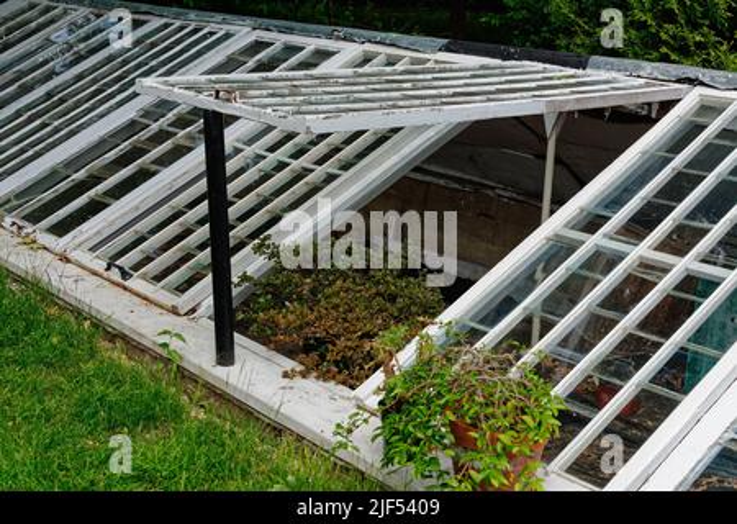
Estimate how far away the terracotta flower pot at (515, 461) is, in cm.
368.6
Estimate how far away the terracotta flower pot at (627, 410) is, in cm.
423.8
